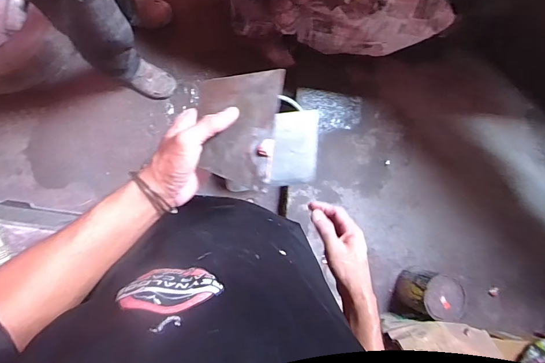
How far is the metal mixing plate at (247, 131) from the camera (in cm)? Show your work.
Edges: (255, 72), (255, 190)
True size ~ 13.9 cm
Size in the image = 190 - 72 = 118 px
Focal length ~ 370 px
Distance from the camera = focal length * true size / size in the image = 370 * 13.9 / 118 = 43.6 cm
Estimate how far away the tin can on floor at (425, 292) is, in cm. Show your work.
Edges: (394, 286), (465, 305)
True size ~ 24.5 cm
Size in the image = sqrt((465 - 394)**2 + (305 - 286)**2) = 73 px
Distance from the camera = focal length * true size / size in the image = 370 * 24.5 / 73 = 124.2 cm
